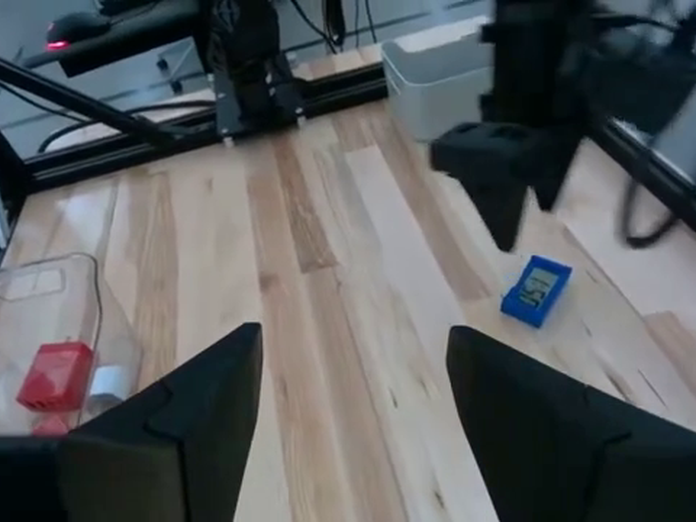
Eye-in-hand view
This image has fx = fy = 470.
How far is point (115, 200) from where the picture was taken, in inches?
Roughly 24.0 in
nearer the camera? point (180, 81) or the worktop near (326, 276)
The worktop near (326, 276)
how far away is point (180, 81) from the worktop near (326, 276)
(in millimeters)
Roughly 2814 mm
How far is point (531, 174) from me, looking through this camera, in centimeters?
Roughly 26.0 cm
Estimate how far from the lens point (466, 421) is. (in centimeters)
Roughly 9.8 cm
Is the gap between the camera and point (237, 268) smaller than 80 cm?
Yes
